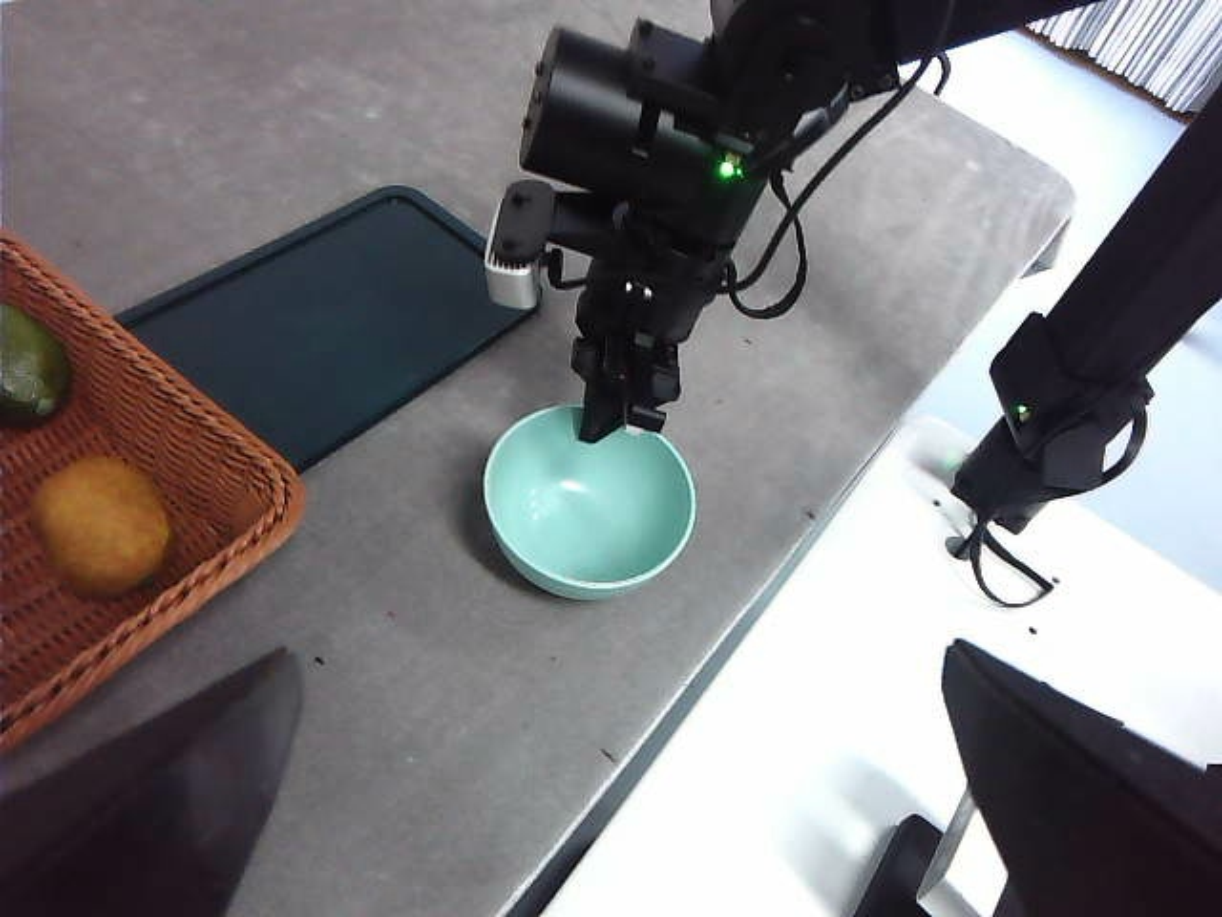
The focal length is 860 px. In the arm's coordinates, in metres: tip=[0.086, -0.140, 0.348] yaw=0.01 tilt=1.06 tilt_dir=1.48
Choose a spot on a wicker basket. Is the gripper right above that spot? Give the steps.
Wicker basket: at (182, 430)
Where the gripper would land: below the picture
Error right in the picture ≈ -0.192 m
Error up in the picture ≈ 0.251 m
Picture right, in the arm's axes = (cos(yaw), sin(yaw)) = (cos(0.01), sin(0.01)) = (1.000, 0.010)
Picture up, in the arm's axes = (-sin(yaw), cos(yaw)) = (-0.010, 1.000)
Move = error right × picture right + error up × picture up = -0.192 × (1.000, 0.010) + 0.251 × (-0.010, 1.000) = (-0.195, 0.249) m
New position = tip + move = (0.086, -0.140) + (-0.195, 0.249) = (-0.109, 0.109) m
Length of the move = √((-0.195)² + 0.249²) = 0.316 m
Lined up (within 0.02 m)? 0.316 ≥ 0.02, so no
